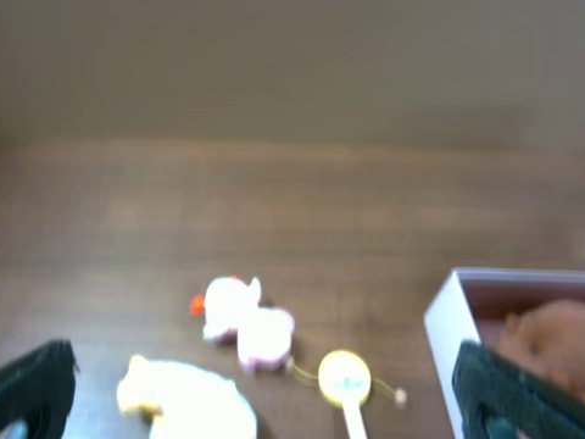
The plush @ (x=570, y=342) lands on which side, right or left, if the image is flipped top-to-bottom? Answer: right
If you packed items into a bag while scanning the picture left to right, would the pink hatted toy @ (x=261, y=327) go in after the plush @ (x=570, y=342)? Answer: no
